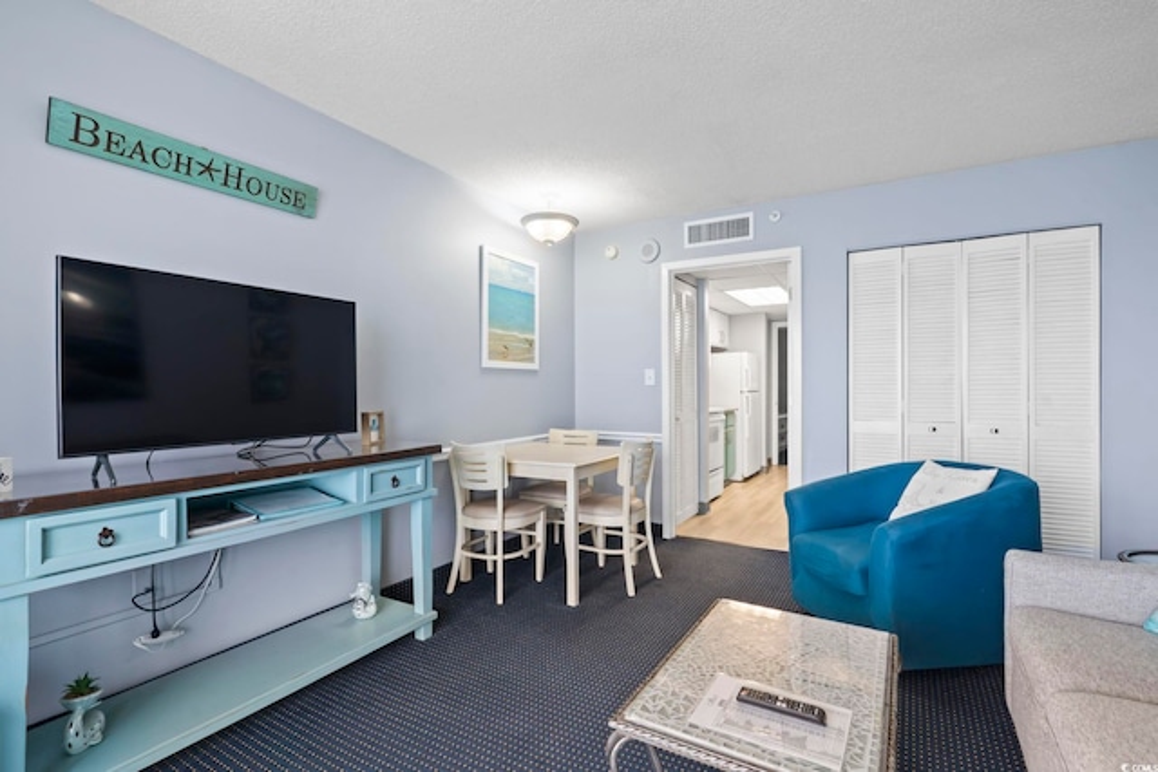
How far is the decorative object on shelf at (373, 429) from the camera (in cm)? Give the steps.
Endpoints: (372, 410), (373, 447)
Real span ≈ 18.7 cm
Apparent span = √((373 − 372)² + (447 − 410)²) = 37 px
Focal length ≈ 550 px
Depth = focal length × real span / apparent span = 550 × 18.7 / 37 = 278.0 cm
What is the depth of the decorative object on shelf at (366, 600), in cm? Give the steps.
Endpoints: (364, 581), (364, 620)
Real span ≈ 18.2 cm
Apparent span = 620 − 581 = 39 px
Depth = focal length × real span / apparent span = 550 × 18.2 / 39 = 256.7 cm
